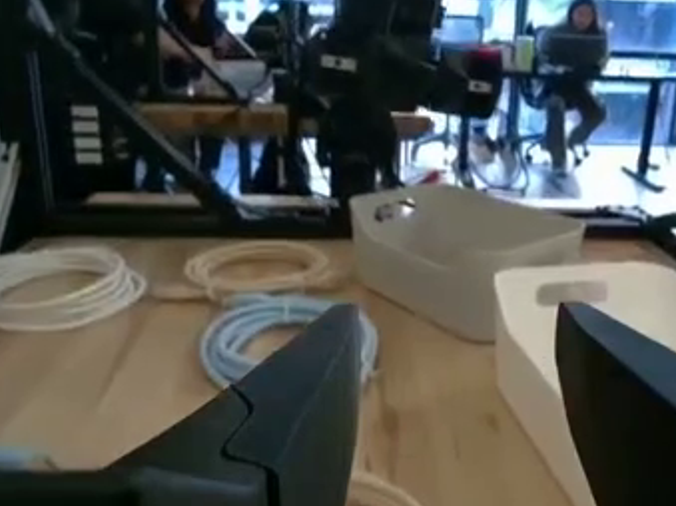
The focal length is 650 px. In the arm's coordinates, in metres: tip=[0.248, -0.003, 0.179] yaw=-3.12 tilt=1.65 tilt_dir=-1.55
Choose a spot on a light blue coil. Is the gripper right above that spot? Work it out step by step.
Light blue coil: pixel (258, 311)
Spot straight below the gripper: below the image
Offset right in the image ≈ -0.134 m
Offset up in the image ≈ 0.384 m
Image right, in the arm's axes = (cos(yaw), sin(yaw)) = (cos(-3.12), sin(-3.12)) = (-1.000, -0.022)
Image up, in the arm's axes = (-sin(yaw), cos(yaw)) = (0.022, -1.000)
Move = offset right · image right + offset up · image up = -0.134 · (-1.000, -0.022) + 0.384 · (0.022, -1.000) = (0.142, -0.381) m
New position = tip + move = (0.248, -0.003) + (0.142, -0.381) = (0.390, -0.384) m
Length of the move = √(0.142² + (-0.381)²) = 0.407 m
Lined up (within 0.02 m)? 0.407 ≥ 0.02, so no
